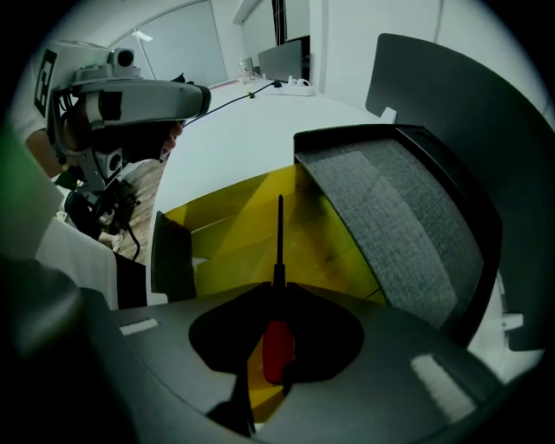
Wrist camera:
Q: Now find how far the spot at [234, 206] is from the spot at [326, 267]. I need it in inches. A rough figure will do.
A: 5 inches
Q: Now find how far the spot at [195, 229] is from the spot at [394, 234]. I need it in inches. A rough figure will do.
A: 8 inches
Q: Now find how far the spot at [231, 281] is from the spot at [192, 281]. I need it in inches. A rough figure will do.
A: 2 inches
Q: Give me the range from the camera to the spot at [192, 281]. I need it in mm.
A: 122 millimeters
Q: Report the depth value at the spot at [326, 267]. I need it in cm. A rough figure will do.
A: 12 centimeters
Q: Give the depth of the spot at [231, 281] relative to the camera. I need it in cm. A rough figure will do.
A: 12 centimeters
